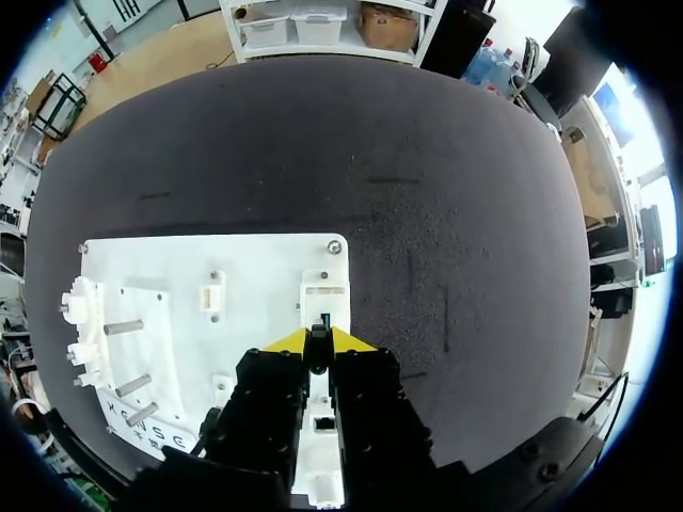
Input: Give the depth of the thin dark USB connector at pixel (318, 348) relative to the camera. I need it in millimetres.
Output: 104 millimetres, roughly.
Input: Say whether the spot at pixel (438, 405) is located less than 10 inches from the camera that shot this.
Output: yes
